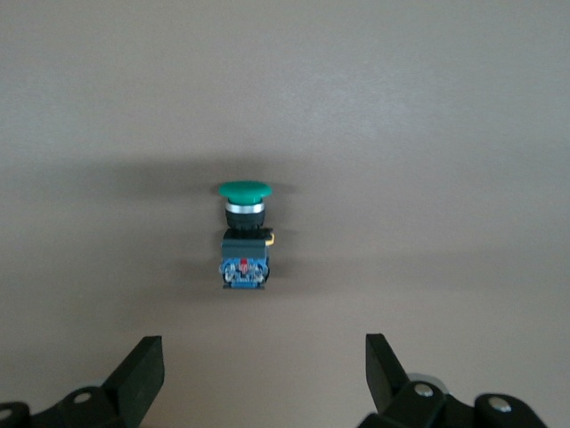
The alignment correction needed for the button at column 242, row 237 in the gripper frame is 2.1 centimetres left and 3.2 centimetres up.
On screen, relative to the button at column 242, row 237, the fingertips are lower.
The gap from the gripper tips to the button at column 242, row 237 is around 10.6 centimetres.
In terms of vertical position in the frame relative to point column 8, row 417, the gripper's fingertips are further up.
